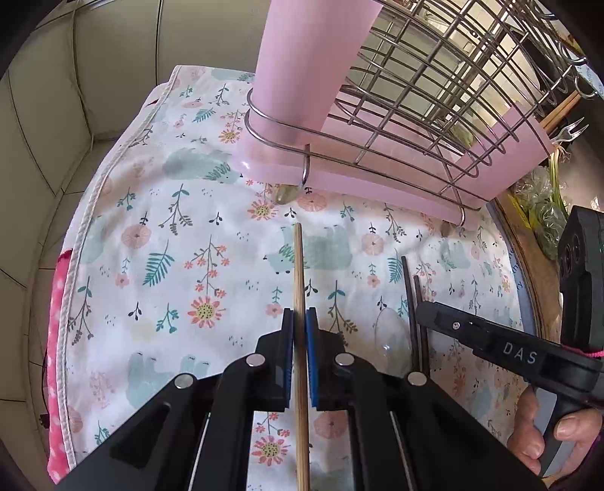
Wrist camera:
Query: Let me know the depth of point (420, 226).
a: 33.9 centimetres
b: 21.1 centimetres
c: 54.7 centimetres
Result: b
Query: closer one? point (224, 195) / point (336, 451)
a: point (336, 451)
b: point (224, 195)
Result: a
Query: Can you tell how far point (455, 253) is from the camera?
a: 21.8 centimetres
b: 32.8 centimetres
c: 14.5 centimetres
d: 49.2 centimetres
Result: a
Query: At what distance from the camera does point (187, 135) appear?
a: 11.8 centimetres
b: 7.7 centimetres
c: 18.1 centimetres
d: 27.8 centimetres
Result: c
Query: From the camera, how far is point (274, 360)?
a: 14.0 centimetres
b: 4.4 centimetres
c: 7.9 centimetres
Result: c
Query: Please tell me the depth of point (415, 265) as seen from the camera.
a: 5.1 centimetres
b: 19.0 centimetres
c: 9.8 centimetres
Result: b
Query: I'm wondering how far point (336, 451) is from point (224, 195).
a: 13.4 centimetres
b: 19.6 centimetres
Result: b
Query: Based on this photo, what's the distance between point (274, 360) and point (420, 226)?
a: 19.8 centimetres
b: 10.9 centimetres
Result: a
